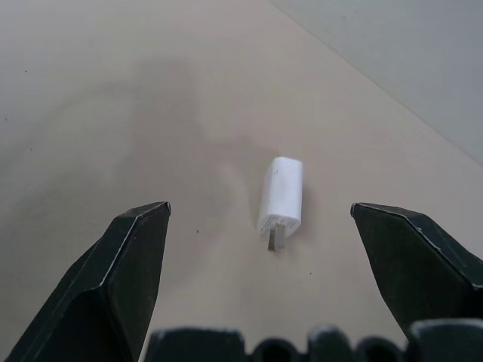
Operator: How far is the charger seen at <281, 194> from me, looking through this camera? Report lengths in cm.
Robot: 21.2
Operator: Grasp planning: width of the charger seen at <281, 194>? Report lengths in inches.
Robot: 1.2
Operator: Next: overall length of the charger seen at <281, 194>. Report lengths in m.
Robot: 0.071
